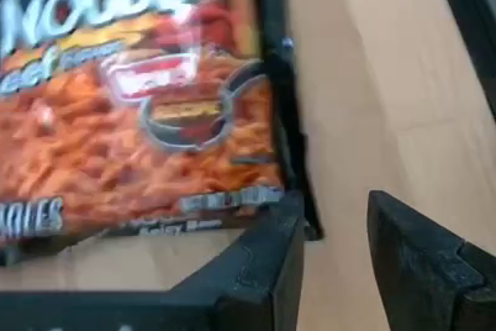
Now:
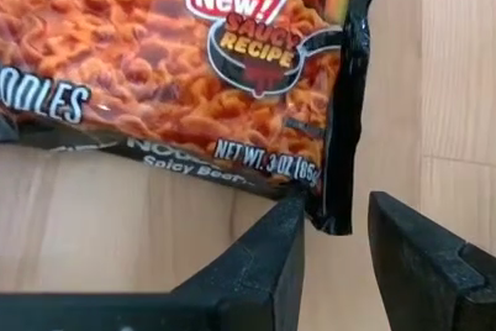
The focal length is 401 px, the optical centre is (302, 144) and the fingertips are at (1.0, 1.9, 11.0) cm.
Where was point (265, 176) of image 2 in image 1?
[235, 211]
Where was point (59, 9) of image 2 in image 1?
[19, 141]
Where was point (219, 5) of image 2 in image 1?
[142, 86]
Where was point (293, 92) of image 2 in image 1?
[231, 132]
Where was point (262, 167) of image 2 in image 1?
[227, 206]
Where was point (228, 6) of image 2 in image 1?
[151, 83]
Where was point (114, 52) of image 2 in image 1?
[71, 159]
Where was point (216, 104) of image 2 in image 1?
[167, 169]
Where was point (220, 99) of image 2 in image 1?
[169, 164]
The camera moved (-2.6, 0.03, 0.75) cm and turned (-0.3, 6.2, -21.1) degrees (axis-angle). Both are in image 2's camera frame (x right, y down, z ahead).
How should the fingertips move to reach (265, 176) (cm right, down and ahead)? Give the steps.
In image 1: (235, 211)
Lens distortion: small
Without the rotation = (235, 211) rotated by (0.3, -6.2, 21.1) degrees = (170, 173)
Disparity in x = 170 - 265 = -95 px
Pixels from centre = 170 - 302 = -132 px
Depth = (focal length × move right - pixels from centre × move ahead) / disparity = (401 × (-2.6) - (-132) × 0.75) / (-95) = (-1042.6 - (-99)) / (-95) = -943.6 / (-95) = 9.9 cm
Right of the camera = (x - centre x) × depth / focal length = (265 - 302) × 9.9 / 401 = -0.9 cm
Down from the camera = (y - centre y) × depth / focal length = (176 - 144) × 9.9 / 401 = 0.8 cm
From the fingertips = (right, down, depth) - fingertips = (-0.9, 0.8, 9.9) - (1.0, 1.9, 11.0) = (-1.9, -1.1, -1.1) cm
Between the fingers? maybe
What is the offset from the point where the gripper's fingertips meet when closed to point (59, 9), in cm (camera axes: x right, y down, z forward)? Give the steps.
In image 1: (19, 141)
Lens distortion: small
Without the rotation = (19, 141) rotated by (0.3, -6.2, 21.1) degrees = (-28, 20)
Disparity in x = -28 - 59 = -87 px
Pixels from centre = -28 - 302 = -330 px
Depth = (focal length × move right - pixels from centre × move ahead) / disparity = (401 × (-2.6) - (-330) × 0.75) / (-87) = (-1042.6 - (-247.5)) / (-87) = -795.1 / (-87) = 9.1 cm
Right of the camera = (x - centre x) × depth / focal length = (59 - 302) × 9.1 / 401 = -5.5 cm
Down from the camera = (y - centre y) × depth / focal length = (9 - 144) × 9.1 / 401 = -3.1 cm
From the fingertips = (right, down, depth) - fingertips = (-5.5, -3.1, 9.1) - (1.0, 1.9, 11.0) = (-6.5, -5.0, -1.9) cm
Between the fingers? no
